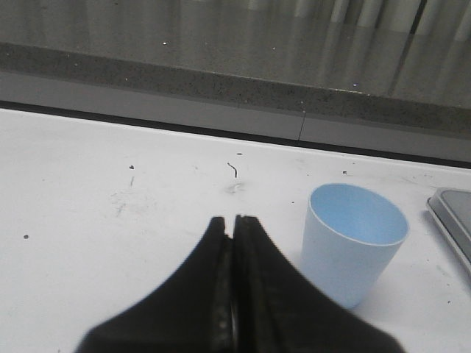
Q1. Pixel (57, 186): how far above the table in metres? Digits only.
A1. 0.000

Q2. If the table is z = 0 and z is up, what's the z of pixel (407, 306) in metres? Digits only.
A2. 0.000

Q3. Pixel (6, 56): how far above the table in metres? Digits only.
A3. 0.077

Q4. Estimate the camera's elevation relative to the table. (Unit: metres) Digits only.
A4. 0.247

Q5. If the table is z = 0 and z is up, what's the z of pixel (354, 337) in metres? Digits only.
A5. 0.196

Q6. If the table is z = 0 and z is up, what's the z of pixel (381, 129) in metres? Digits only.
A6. 0.043

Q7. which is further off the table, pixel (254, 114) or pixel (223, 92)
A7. pixel (223, 92)

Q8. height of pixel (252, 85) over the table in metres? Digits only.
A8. 0.084

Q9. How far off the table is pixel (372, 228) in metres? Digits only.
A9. 0.054

